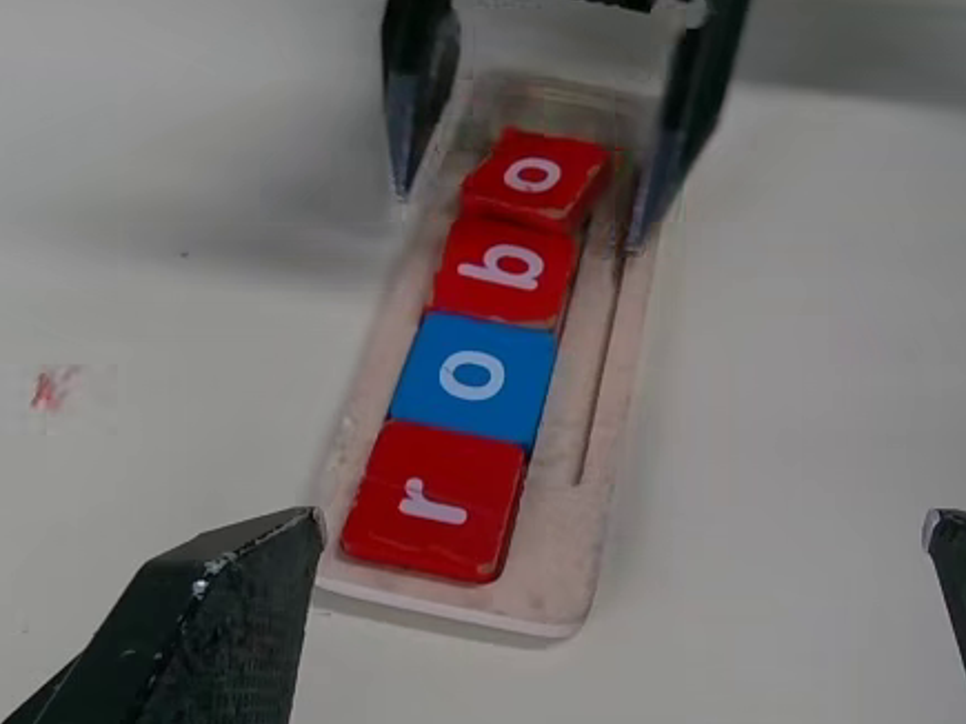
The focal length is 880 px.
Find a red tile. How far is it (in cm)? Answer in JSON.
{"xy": [438, 494], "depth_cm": 17.5}
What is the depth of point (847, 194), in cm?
24.4
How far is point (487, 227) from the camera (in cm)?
21.3
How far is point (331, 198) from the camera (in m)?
0.22
